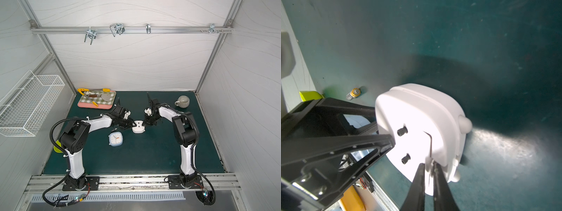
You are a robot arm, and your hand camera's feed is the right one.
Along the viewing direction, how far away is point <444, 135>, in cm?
approximately 8.7 cm
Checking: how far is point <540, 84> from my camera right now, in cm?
approximately 6.8 cm
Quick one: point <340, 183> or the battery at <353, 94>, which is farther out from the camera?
the battery at <353, 94>
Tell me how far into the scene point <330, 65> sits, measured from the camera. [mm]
approximately 301 mm
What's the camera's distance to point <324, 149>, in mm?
approximately 98 mm
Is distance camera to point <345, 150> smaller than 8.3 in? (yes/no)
yes
